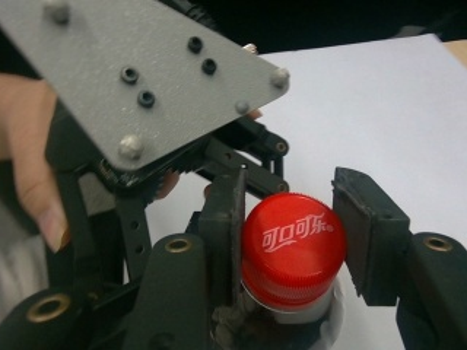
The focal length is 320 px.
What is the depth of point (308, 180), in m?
0.351
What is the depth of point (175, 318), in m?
0.050
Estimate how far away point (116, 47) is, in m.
0.089
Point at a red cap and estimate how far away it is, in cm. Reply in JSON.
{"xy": [294, 241], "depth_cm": 8.6}
